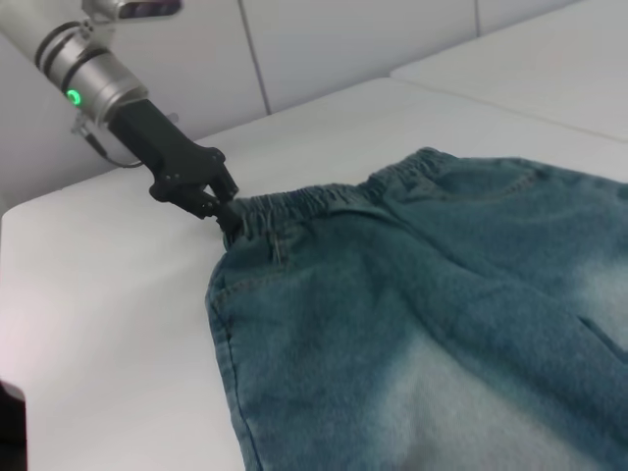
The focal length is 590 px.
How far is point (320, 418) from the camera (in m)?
0.354
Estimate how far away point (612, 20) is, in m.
0.914
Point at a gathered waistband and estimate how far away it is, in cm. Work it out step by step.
Position in the image: (304, 207)
Edge pixels: (243, 219), (452, 161)
Size in pixels = √((452 - 243)² + (219 - 161)²) = 217 px
Actual size ≈ 21.1 cm
Depth = focal length · actual size / size in pixels = 590 · 21.1 / 217 = 57.4 cm
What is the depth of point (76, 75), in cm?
51.9
